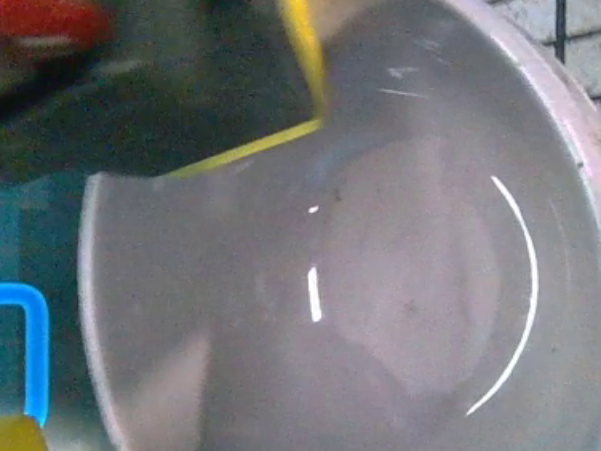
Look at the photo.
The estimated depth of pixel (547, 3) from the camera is 279 millimeters.
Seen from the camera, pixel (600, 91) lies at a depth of 256 millimeters.
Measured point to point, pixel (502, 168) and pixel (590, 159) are 50 millimeters apart.
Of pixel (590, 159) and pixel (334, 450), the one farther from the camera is pixel (334, 450).
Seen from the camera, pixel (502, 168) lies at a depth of 119 millimeters.
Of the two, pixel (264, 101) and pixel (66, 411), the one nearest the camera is pixel (264, 101).
